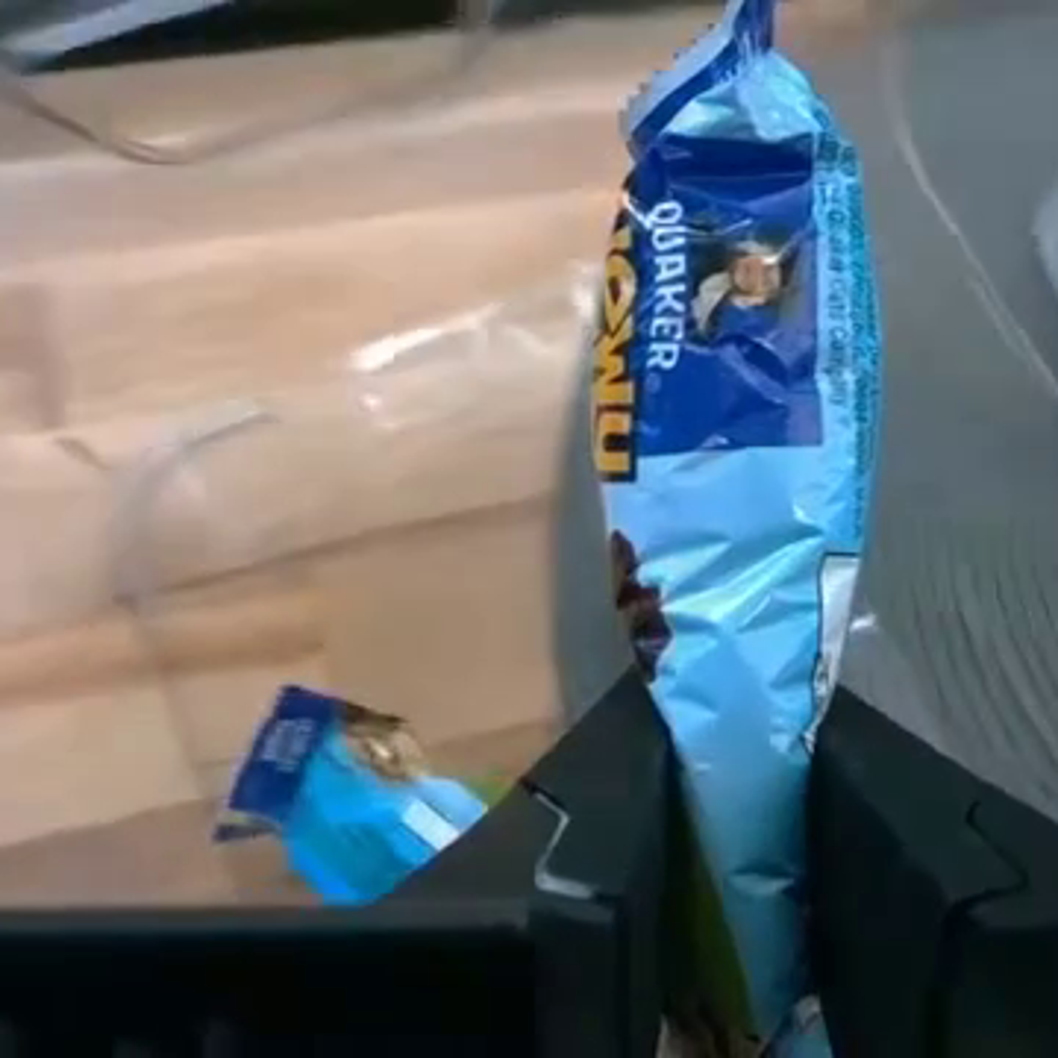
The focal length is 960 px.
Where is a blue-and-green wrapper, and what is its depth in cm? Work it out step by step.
Position in the image: (736, 318)
Edge pixels: (605, 515), (864, 529)
Size in the image = √((864 − 605)² + (529 − 515)²) = 259 px
Real size ≈ 2.3 cm
Depth = focal length × real size / size in the image = 960 × 2.3 / 259 = 8.5 cm
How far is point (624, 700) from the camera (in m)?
0.093
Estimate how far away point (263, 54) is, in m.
0.246
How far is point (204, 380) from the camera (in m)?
0.220
